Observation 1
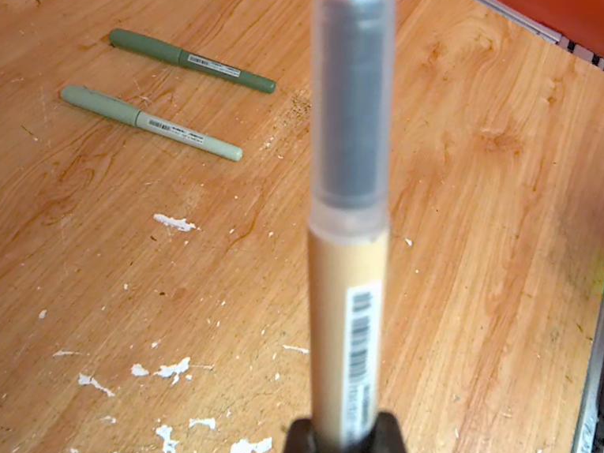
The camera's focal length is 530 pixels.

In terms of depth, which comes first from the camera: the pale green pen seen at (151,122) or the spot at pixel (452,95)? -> pale green pen seen at (151,122)
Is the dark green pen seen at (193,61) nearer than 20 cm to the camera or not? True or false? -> False.
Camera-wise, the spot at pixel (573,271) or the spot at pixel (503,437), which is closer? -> spot at pixel (503,437)
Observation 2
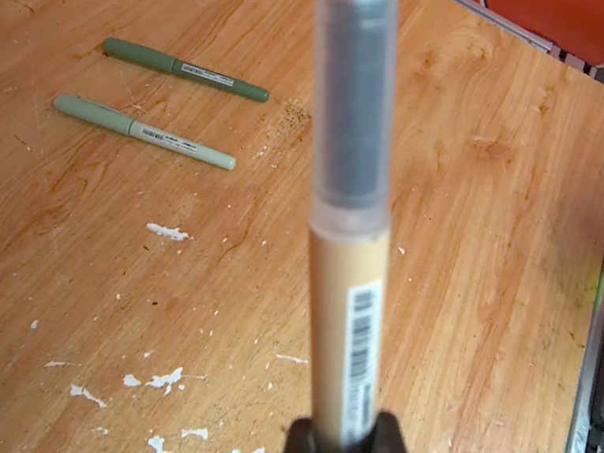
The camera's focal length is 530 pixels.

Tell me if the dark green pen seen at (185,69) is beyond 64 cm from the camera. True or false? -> False.
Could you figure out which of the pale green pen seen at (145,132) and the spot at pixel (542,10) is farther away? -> spot at pixel (542,10)
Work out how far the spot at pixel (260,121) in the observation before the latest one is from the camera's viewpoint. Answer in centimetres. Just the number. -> 42.2
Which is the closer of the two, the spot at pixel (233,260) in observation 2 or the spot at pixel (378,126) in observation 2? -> spot at pixel (378,126) in observation 2
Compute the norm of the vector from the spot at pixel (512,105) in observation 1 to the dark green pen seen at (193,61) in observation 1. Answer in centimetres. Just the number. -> 28.9
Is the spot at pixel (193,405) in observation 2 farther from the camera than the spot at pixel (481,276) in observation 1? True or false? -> False.
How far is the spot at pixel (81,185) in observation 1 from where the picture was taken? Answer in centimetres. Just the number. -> 37.7
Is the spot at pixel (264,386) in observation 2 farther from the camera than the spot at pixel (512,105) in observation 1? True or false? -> False.
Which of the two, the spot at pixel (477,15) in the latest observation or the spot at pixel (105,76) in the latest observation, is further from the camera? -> spot at pixel (477,15) in the latest observation
